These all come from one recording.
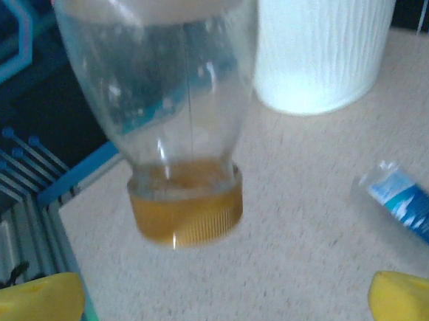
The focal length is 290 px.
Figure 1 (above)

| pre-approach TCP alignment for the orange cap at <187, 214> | 1 centimetre left; 2 centimetres up |
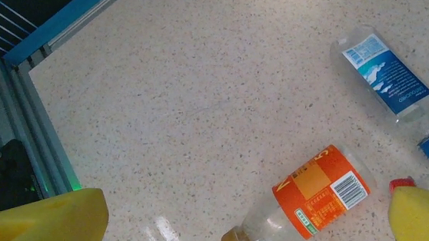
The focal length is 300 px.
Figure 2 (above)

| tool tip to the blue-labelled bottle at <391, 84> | 26 centimetres |
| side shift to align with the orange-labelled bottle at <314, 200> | 6 centimetres right |
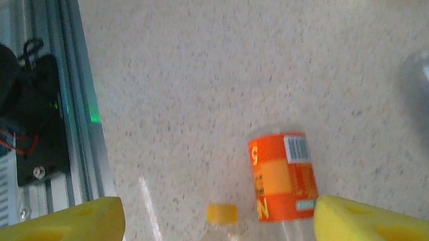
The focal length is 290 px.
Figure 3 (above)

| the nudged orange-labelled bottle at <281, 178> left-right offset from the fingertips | 6 centimetres right |
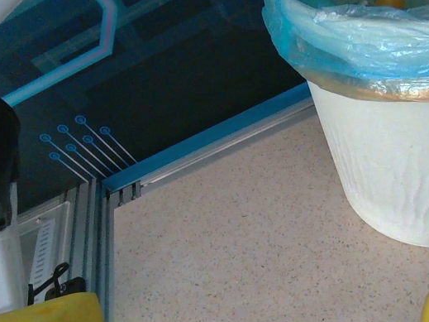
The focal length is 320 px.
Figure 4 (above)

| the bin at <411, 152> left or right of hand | Right |
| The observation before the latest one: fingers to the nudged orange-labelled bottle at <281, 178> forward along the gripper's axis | 13 centimetres |
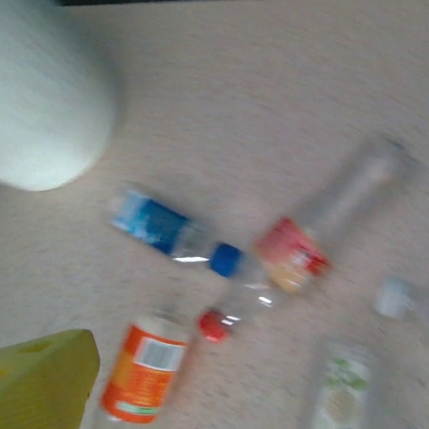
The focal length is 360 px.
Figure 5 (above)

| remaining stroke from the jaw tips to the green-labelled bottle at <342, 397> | 10 centimetres |
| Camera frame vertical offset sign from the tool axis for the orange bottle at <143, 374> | Down |
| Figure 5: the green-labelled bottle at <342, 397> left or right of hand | Right |
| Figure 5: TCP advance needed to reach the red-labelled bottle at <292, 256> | 18 centimetres |
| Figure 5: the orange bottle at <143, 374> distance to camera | 30 centimetres |
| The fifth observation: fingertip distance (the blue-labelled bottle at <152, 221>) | 28 centimetres |
